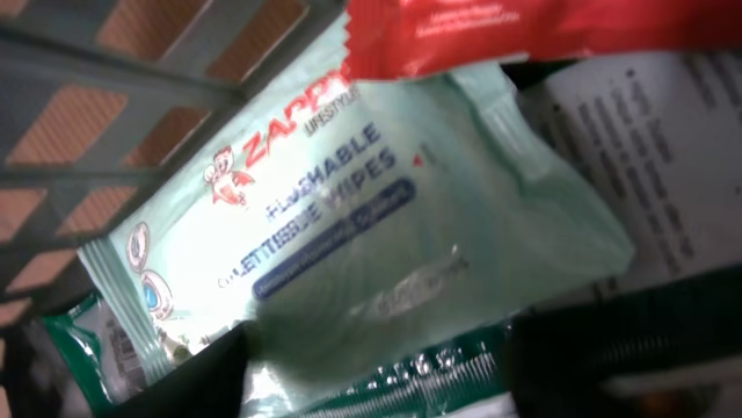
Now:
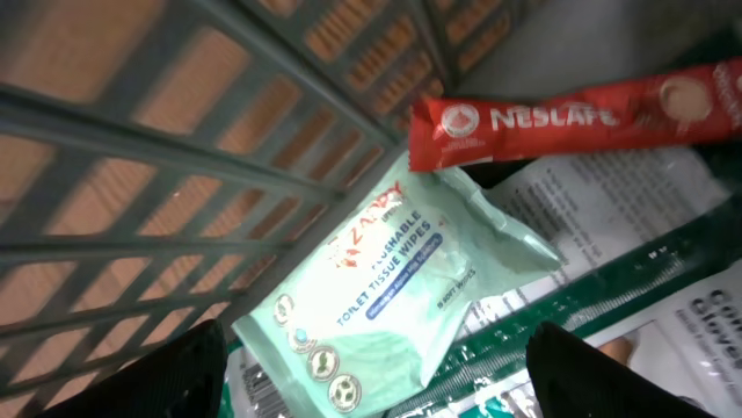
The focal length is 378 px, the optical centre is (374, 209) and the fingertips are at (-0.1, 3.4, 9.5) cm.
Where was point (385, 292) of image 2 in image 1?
[288, 262]
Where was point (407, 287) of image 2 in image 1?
[327, 265]
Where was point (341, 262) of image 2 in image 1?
[221, 192]
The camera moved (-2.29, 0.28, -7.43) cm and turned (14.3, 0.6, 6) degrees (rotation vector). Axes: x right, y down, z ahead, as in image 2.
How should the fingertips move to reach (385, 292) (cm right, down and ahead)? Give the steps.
In image 1: (288, 262)
Lens distortion: small
Corrected for the turn = (288, 262) rotated by (-14.3, -0.6, -6) degrees = (289, 374)
Parallax in x = 289 − 385 = -96 px
Pixels from centre = 289 − 374 = -85 px
Depth = (focal length × move right − pixels from centre × move ahead) ÷ parallax = (378 × (-2.29) − (-85) × (-7.43)) ÷ (-96) = (-865.62 − 631.55) ÷ (-96) = -1497.17 ÷ (-96) = 15.6 cm
Right of the camera = (x − centre x) × depth ÷ focal length = (385 − 374) × 15.6 ÷ 378 = 0.5 cm
Down from the camera = (y − centre y) × depth ÷ focal length = (292 − 209) × 15.6 ÷ 378 = 3.4 cm
From the fingertips = (right, down, depth) − fingertips = (0.5, 3.4, 15.6) − (-0.1, 3.4, 9.5) = (0.6, 0.0, 6.1) cm
Between the fingers? no
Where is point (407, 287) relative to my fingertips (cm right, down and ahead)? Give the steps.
In image 1: (327, 265)
Lens distortion: small
Corrected for the turn = (327, 265) rotated by (-14.3, -0.6, -6) degrees = (331, 373)
Parallax in y = 373 − 287 = 86 px
Pixels from centre = 373 − 209 = 164 px
Depth = (focal length × move down − pixels from centre × move ahead) ÷ parallax = (378 × 0.28 − 164 × (-7.43)) ÷ 86 = (105.84 − (-1218.52)) ÷ 86 = 1324.36 ÷ 86 = 15.4 cm
Right of the camera = (x − centre x) × depth ÷ focal length = (407 − 374) × 15.4 ÷ 378 = 1.3 cm
Down from the camera = (y − centre y) × depth ÷ focal length = (287 − 209) × 15.4 ÷ 378 = 3.2 cm
From the fingertips = (right, down, depth) − fingertips = (1.3, 3.2, 15.4) − (-0.1, 3.4, 9.5) = (1.4, -0.2, 5.9) cm
Between the fingers? no
